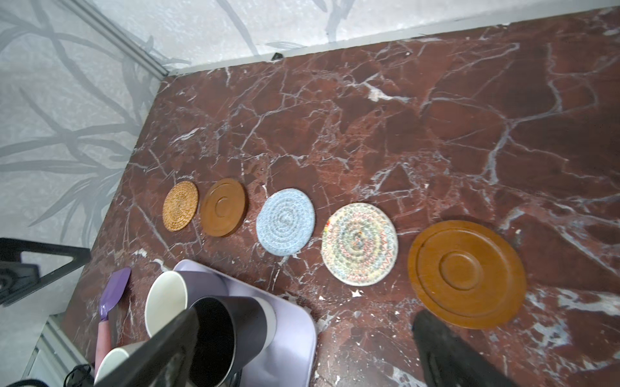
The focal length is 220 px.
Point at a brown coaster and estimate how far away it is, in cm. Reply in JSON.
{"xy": [181, 198], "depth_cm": 48.7}
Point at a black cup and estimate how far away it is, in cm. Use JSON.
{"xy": [237, 320], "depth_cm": 24.8}
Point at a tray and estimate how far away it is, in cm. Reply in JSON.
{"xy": [281, 367], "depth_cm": 30.4}
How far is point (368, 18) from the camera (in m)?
0.400
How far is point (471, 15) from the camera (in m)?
0.348
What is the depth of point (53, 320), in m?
0.578
